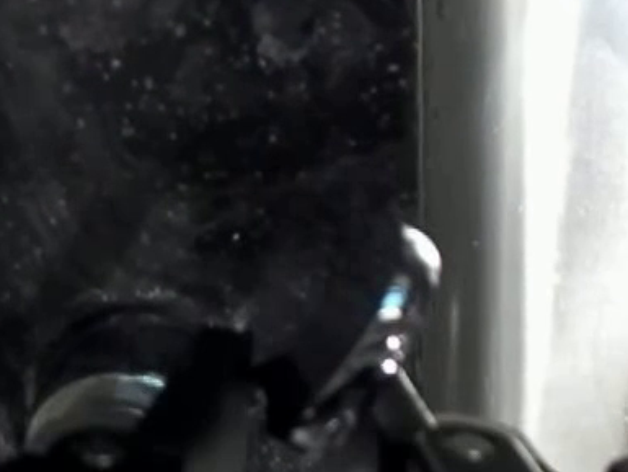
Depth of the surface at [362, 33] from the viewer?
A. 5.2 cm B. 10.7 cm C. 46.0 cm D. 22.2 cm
D

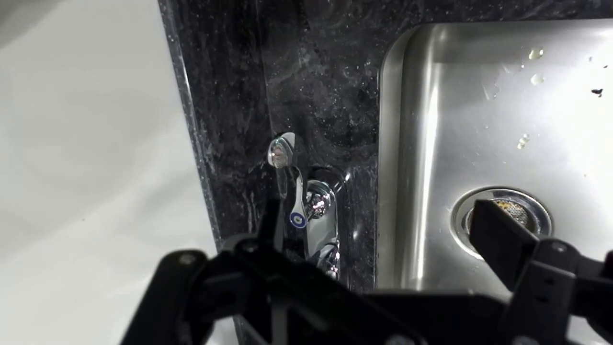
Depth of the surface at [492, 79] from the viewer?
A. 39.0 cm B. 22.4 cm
A

